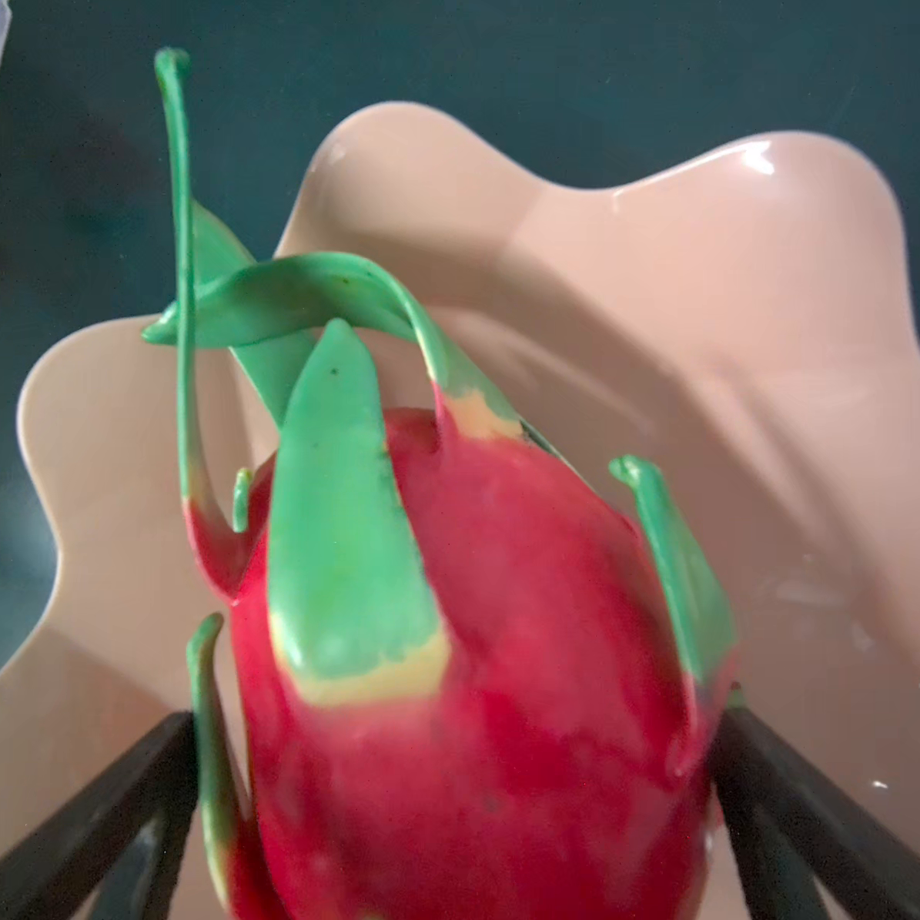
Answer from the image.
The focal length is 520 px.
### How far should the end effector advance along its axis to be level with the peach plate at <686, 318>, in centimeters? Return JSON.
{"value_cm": 7.7}

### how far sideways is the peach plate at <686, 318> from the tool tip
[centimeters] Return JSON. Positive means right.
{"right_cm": 6.1}

